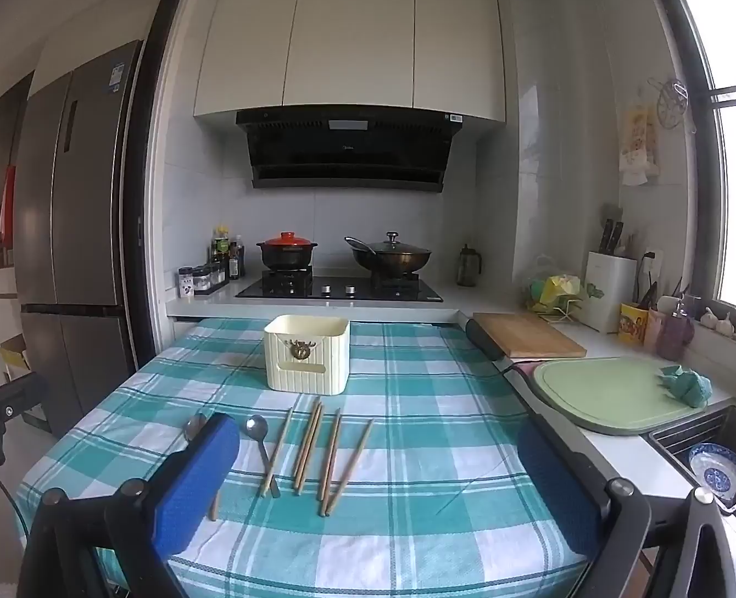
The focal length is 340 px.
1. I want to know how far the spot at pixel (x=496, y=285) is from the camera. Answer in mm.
1343 millimeters
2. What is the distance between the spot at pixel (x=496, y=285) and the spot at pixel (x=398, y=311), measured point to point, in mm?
504 millimeters
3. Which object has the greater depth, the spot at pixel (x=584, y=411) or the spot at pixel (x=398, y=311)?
the spot at pixel (x=398, y=311)
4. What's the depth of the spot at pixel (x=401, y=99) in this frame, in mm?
1126 millimeters
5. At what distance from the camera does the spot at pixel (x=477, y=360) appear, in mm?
842 millimeters
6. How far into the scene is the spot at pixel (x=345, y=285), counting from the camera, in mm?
1399 millimeters
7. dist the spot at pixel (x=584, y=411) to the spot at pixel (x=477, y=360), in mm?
409 millimeters
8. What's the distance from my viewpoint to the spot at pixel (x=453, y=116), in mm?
1169 millimeters
